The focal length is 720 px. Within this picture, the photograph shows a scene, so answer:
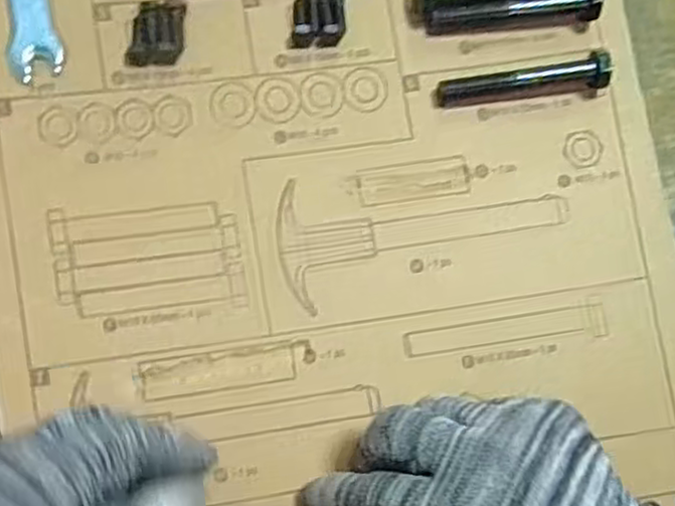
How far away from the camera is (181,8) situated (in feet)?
1.104

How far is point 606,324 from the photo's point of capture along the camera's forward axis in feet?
1.063

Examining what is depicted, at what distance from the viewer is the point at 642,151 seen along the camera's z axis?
34.4 cm

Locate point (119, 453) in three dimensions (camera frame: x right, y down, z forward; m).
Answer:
(-0.073, 0.067, 0.229)

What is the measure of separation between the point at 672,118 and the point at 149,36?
0.844ft

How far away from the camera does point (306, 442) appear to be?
29.8cm

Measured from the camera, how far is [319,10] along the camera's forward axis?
1.125 ft

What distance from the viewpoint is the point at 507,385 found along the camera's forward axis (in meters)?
0.314

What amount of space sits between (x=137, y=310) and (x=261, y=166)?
8.3 cm

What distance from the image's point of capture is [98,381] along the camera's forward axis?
0.955 feet

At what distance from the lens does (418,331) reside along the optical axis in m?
0.316

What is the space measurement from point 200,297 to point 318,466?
0.088 metres

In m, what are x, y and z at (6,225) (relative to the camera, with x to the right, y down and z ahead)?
(-0.138, -0.009, 0.301)

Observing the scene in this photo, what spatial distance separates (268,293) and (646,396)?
6.83 inches

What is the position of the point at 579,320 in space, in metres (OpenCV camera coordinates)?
(0.107, 0.032, 0.324)

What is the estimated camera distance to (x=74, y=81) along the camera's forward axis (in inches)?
12.74
